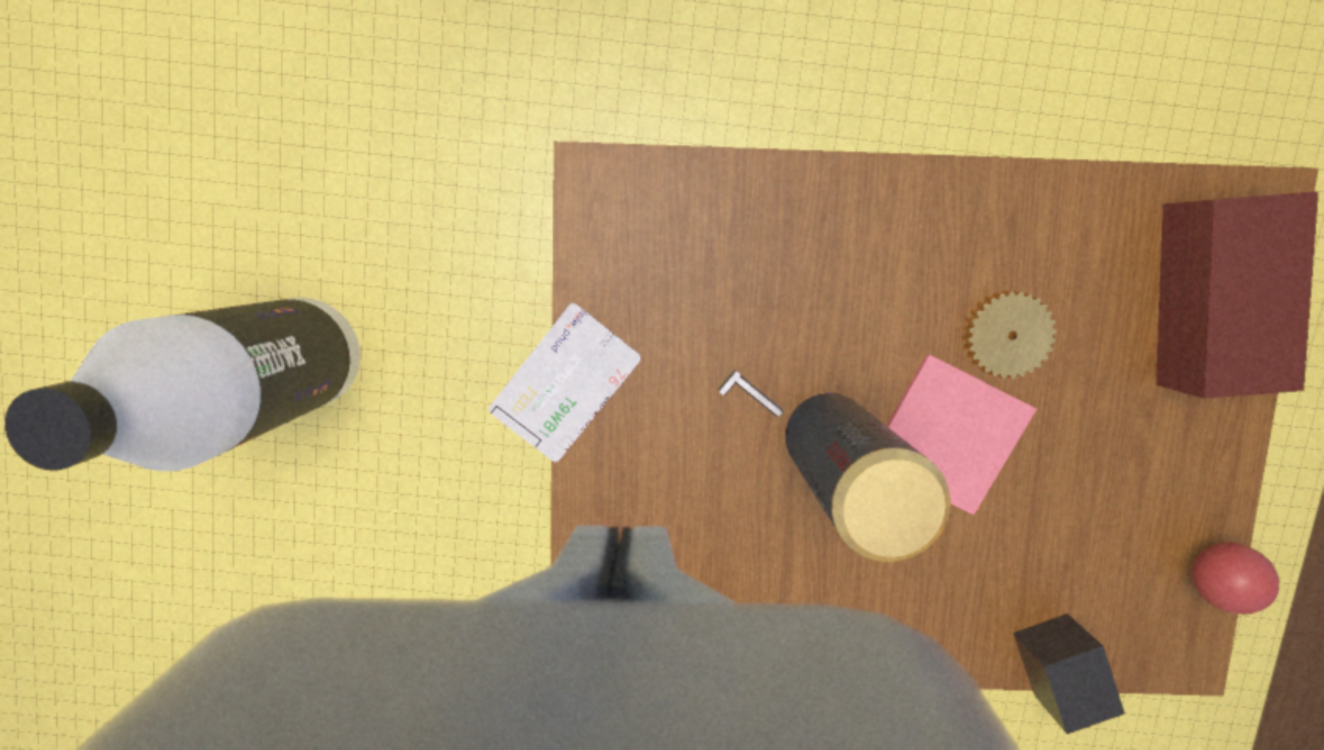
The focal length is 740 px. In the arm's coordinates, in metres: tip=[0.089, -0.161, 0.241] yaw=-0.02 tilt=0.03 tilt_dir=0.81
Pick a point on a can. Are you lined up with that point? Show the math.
Can: at (867, 478)
Spot straight below the gripper: (646, 344)
Error right in the picture ≈ 0.100 m
Error up in the picture ≈ -0.041 m
Picture right, in the arm's axes = (cos(yaw), sin(yaw)) = (cos(-0.02), sin(-0.02)) = (1.000, -0.020)
Picture up, in the arm's axes = (-sin(yaw), cos(yaw)) = (0.020, 1.000)
Move = error right × picture right + error up × picture up = 0.100 × (1.000, -0.020) + (-0.041) × (0.020, 1.000) = (0.099, -0.043) m
Goal = tip + move = (0.089, -0.161) + (0.099, -0.043) = (0.188, -0.204) m
Length of the move = √(0.099² + (-0.043)²) = 0.108 m
Lined up (within 0.02 m)? 0.108 ≥ 0.02, so no
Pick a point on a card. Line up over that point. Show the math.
Card: at (564, 383)
Spot straight below the gripper: (646, 344)
Error right in the picture ≈ -0.050 m
Error up in the picture ≈ -0.024 m
Picture right, in the arm's axes = (cos(yaw), sin(yaw)) = (cos(-0.02), sin(-0.02)) = (1.000, -0.020)
Picture up, in the arm's axes = (-sin(yaw), cos(yaw)) = (0.020, 1.000)
Move = error right × picture right + error up × picture up = -0.050 × (1.000, -0.020) + (-0.024) × (0.020, 1.000) = (-0.050, -0.023) m
Goal = tip + move = (0.089, -0.161) + (-0.050, -0.023) = (0.039, -0.184) m
Length of the move = √((-0.050)² + (-0.023)²) = 0.055 m
Lined up already (within 0.02 m)? 0.055 ≥ 0.02, so no
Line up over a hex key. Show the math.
Hex key: at (750, 391)
Spot straight below the gripper: (646, 344)
Error right in the picture ≈ 0.064 m
Error up in the picture ≈ -0.028 m
Picture right, in the arm's axes = (cos(yaw), sin(yaw)) = (cos(-0.02), sin(-0.02)) = (1.000, -0.020)
Picture up, in the arm's axes = (-sin(yaw), cos(yaw)) = (0.020, 1.000)
Move = error right × picture right + error up × picture up = 0.064 × (1.000, -0.020) + (-0.028) × (0.020, 1.000) = (0.063, -0.029) m
Goal = tip + move = (0.089, -0.161) + (0.063, -0.029) = (0.152, -0.190) m
Length of the move = √(0.063² + (-0.029)²) = 0.069 m
Lined up already (within 0.02 m)? 0.069 ≥ 0.02, so no
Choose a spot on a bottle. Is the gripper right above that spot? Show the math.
Bottle: at (188, 386)
Spot straight below the gripper: (646, 344)
Error right in the picture ≈ -0.184 m
Error up in the picture ≈ 0.001 m
Picture right, in the arm's axes = (cos(yaw), sin(yaw)) = (cos(-0.02), sin(-0.02)) = (1.000, -0.020)
Picture up, in the arm's axes = (-sin(yaw), cos(yaw)) = (0.020, 1.000)
Move = error right × picture right + error up × picture up = -0.184 × (1.000, -0.020) + 0.001 × (0.020, 1.000) = (-0.184, 0.005) m
Goal = tip + move = (0.089, -0.161) + (-0.184, 0.005) = (-0.095, -0.156) m
Length of the move = √((-0.184)² + 0.005²) = 0.184 m
Lined up (within 0.02 m)? 0.184 ≥ 0.02, so no
